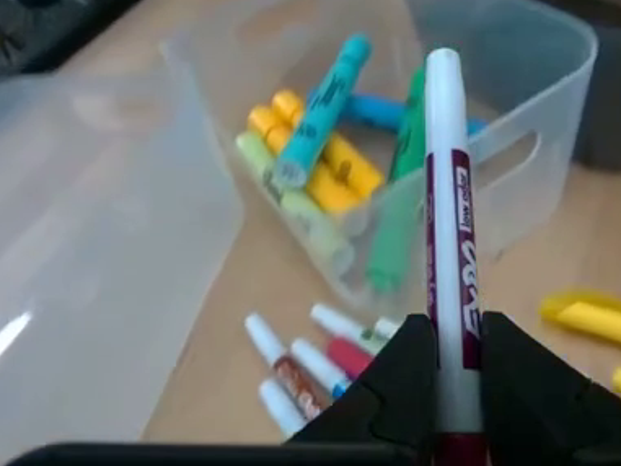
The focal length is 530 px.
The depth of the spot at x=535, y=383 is 69 millimetres.
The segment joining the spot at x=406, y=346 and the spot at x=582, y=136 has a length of 205 millimetres.
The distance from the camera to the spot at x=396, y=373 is 75 millimetres.
